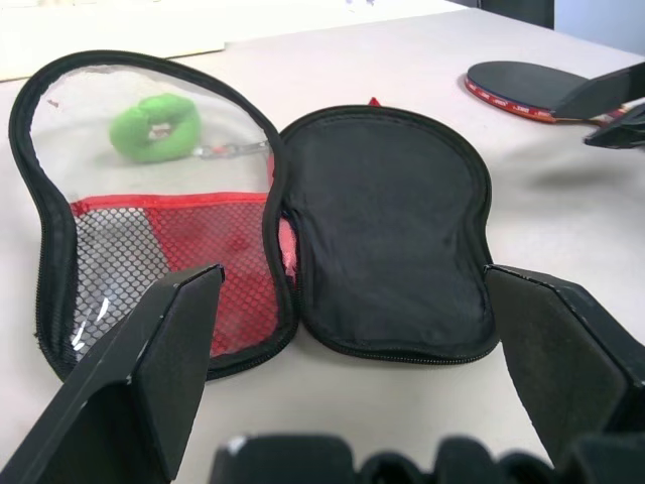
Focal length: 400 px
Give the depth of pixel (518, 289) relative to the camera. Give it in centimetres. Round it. Around 9 cm.
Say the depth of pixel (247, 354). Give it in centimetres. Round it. 18 cm from the camera.
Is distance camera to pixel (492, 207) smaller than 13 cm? no
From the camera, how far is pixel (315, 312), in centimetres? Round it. About 20 cm.
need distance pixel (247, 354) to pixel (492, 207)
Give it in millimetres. 202 mm or so.
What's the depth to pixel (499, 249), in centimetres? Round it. I'd say 25 cm.
